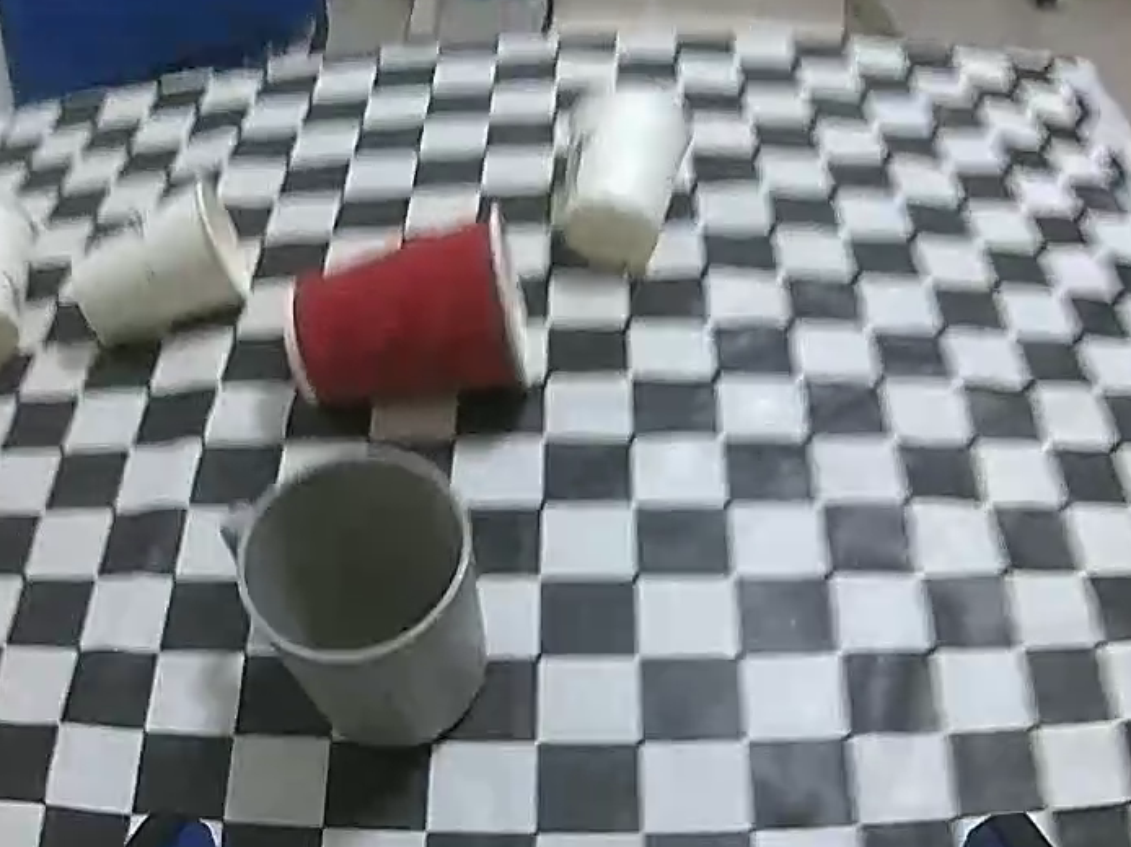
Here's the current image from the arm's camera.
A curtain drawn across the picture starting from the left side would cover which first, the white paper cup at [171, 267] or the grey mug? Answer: the white paper cup
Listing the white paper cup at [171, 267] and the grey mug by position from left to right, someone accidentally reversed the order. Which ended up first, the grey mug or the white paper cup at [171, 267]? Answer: the grey mug
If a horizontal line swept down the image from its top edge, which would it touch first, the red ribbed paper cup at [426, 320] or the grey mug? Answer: the red ribbed paper cup
